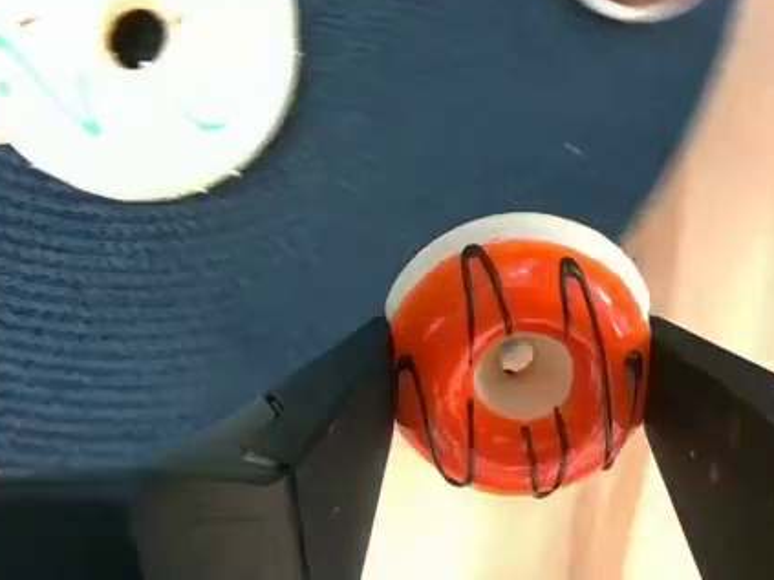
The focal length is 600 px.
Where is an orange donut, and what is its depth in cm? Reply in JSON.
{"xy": [516, 308], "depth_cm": 9.2}
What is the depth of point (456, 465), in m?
0.096
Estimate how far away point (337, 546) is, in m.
0.071
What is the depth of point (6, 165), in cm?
16.9
